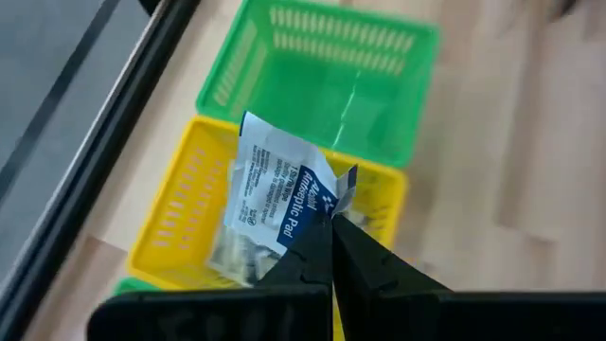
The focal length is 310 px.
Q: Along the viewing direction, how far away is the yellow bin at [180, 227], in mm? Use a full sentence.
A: The range from the camera to the yellow bin at [180, 227] is 226 mm.
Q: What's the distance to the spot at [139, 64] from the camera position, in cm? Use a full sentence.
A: The spot at [139, 64] has a depth from the camera of 28.5 cm.
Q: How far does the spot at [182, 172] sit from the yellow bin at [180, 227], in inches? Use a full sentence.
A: The actual distance between the yellow bin at [180, 227] and the spot at [182, 172] is close to 1.7 in.
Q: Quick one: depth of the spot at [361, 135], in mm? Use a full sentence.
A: The distance from the camera to the spot at [361, 135] is 261 mm.
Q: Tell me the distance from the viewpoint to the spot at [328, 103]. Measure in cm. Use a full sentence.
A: The spot at [328, 103] sits 27.3 cm from the camera.
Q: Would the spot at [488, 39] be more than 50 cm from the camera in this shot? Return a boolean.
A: false
